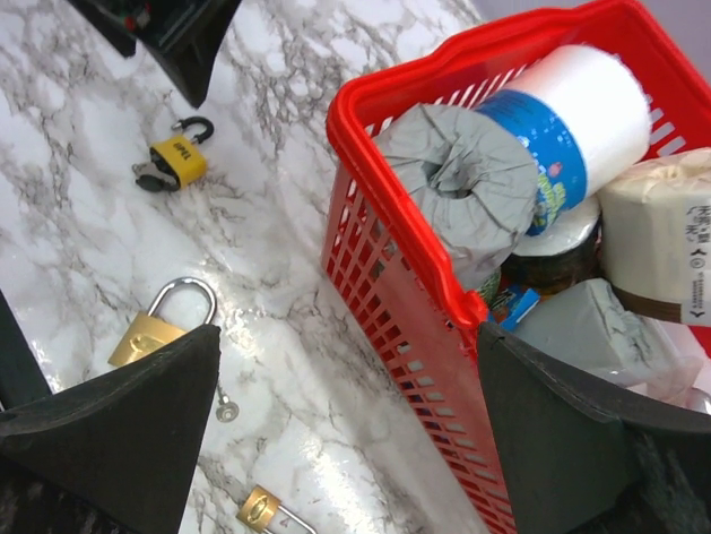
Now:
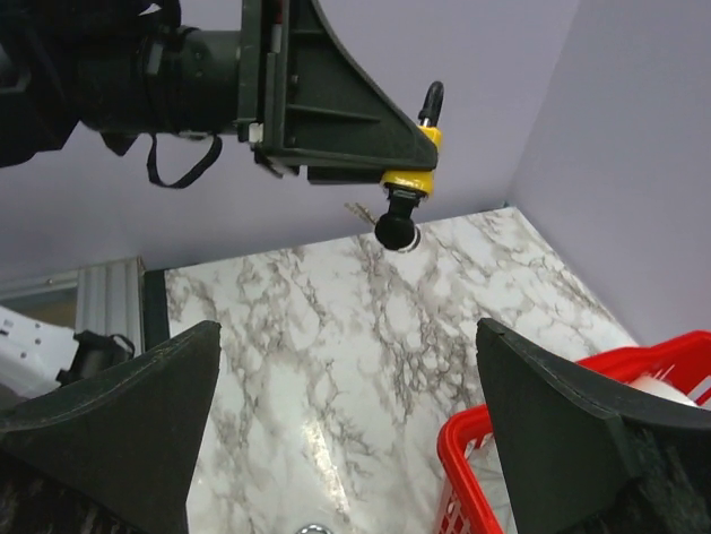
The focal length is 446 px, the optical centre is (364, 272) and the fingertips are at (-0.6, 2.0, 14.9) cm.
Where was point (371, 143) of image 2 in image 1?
out of view
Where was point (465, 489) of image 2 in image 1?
[368, 167]
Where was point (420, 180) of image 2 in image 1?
out of view
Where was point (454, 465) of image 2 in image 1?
[353, 141]
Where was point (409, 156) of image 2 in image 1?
out of view
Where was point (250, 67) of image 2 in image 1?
out of view
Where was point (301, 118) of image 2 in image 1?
out of view
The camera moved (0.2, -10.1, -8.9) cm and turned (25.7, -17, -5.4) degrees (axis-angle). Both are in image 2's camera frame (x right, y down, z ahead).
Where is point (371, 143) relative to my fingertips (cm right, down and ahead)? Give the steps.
In image 1: out of view, so can't triangulate
Estimated depth ~ 22.6 cm
Right of the camera = (x - centre x) * depth / focal length = (371 - 364) * 22.6 / 446 = 0.4 cm
Down from the camera = (y - centre y) * depth / focal length = (143 - 272) * 22.6 / 446 = -6.5 cm
From the fingertips = (right, down, depth) - fingertips = (0.4, -6.5, 22.6) - (-0.6, 2.0, 14.9) = (1.0, -8.5, 7.7) cm
Between the fingers? no
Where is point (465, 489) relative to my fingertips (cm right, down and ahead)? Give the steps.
In image 1: (368, 167)
Lens distortion: small
With the camera's turn undone = (368, 167) rotated by (-25.7, 17, 5.4) degrees = (507, 379)
Disparity in y = 379 - 489 = -110 px
Pixels from centre = 379 - 272 = 107 px
Depth = (focal length * move down - pixels from centre * move ahead) / disparity = (446 * (-10.1) - 107 * (-8.9)) / (-110) = (-4504.6 - (-952.3)) / (-110) = -3552.3 / (-110) = 32.3 cm
Right of the camera ~ 7.4 cm
Down from the camera ~ 15.9 cm
From the fingertips = (right, down, depth) - fingertips = (7.4, 15.9, 32.3) - (-0.6, 2.0, 14.9) = (8.0, 13.9, 17.4) cm
Between the fingers? no
